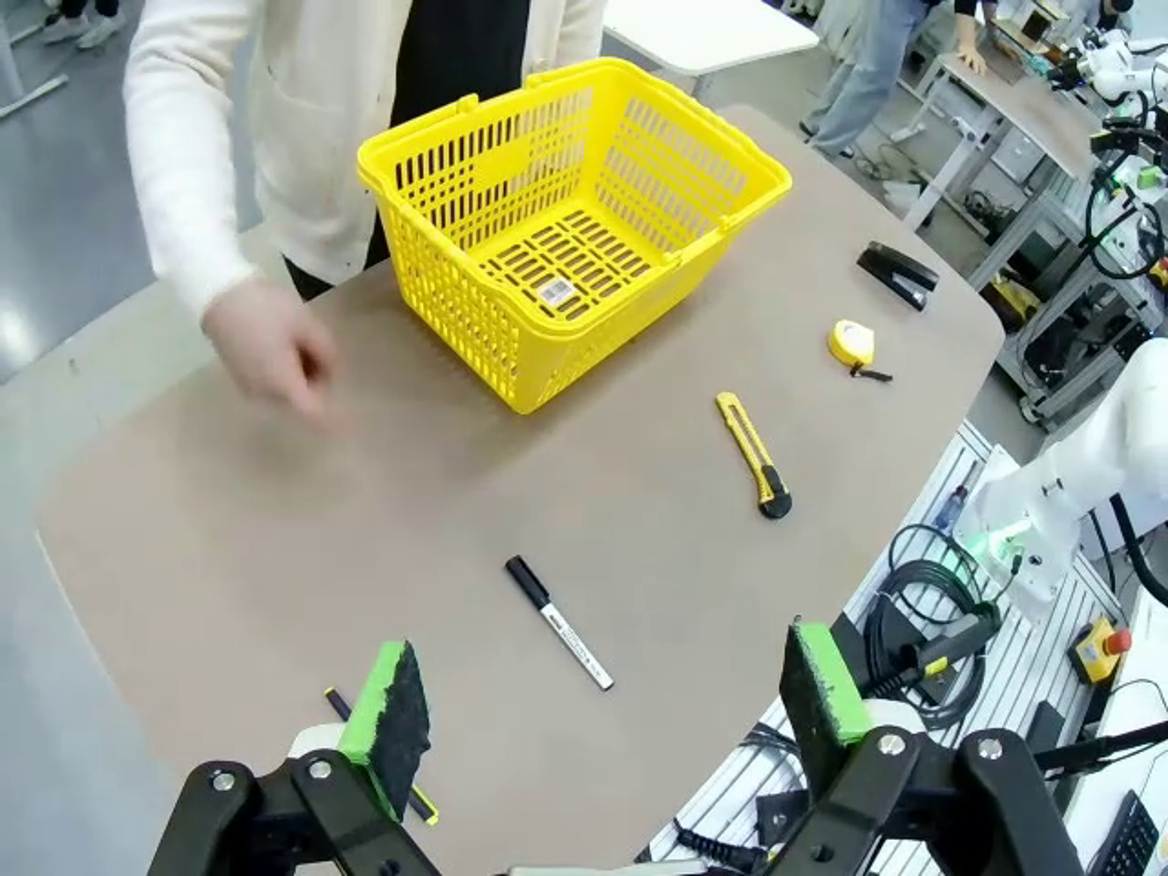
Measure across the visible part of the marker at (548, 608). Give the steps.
Actual span ≈ 13.7 cm
Edge pixels: (511, 558), (608, 688)
Span in pixels = √((608 - 511)² + (688 - 558)²) = 162 px
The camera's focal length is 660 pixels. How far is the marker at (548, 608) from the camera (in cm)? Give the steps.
Depth = focal length × actual span / span in pixels = 660 × 13.7 / 162 = 55.8 cm
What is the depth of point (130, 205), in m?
1.729
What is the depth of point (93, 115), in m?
1.926
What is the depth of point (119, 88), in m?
2.039
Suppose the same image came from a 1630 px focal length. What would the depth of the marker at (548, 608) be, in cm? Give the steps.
Depth = focal length × actual span / span in pixels = 1630 × 13.7 / 162 = 137.8 cm
